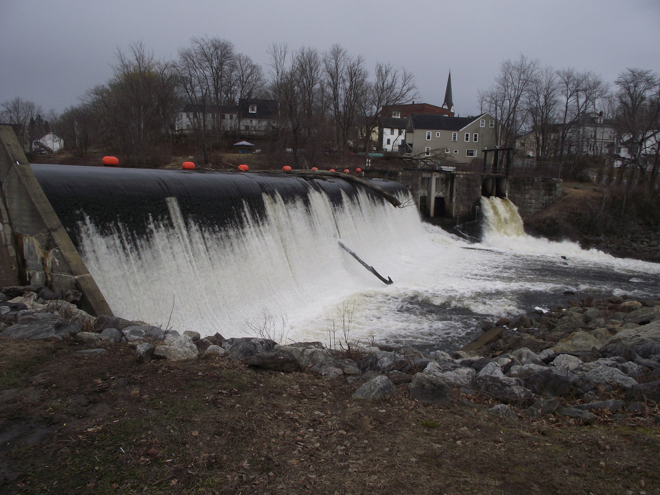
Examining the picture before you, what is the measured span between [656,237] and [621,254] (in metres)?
4.27

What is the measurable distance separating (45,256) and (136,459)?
464 cm

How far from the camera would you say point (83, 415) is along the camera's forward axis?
3394mm

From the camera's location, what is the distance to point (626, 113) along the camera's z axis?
32.8 meters

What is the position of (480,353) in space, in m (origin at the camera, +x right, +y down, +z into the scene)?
(2.98, 2.11, 8.58)

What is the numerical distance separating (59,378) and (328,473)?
8.52 ft

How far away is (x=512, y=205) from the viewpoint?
2719 centimetres

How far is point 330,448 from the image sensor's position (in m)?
3.37

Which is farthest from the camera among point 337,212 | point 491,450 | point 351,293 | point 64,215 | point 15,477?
point 337,212

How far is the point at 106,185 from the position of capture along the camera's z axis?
8128 mm

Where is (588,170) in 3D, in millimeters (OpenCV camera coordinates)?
(22208, -6610, 37078)

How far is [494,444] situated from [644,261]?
73.5 feet

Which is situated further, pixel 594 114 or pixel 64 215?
pixel 594 114

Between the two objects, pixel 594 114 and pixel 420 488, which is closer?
pixel 420 488

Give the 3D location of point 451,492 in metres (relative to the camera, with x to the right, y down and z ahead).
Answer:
(0.82, 1.64, 2.90)

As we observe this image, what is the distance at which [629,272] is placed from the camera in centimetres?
1840

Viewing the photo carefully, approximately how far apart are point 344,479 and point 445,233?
23002 millimetres

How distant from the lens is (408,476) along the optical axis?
3.05 meters

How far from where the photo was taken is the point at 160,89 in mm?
38946

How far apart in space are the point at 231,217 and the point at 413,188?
17.4 meters

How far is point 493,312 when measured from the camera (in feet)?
38.3

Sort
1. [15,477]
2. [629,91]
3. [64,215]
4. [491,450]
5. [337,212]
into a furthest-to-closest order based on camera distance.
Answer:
[629,91]
[337,212]
[64,215]
[491,450]
[15,477]

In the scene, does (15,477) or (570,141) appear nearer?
(15,477)
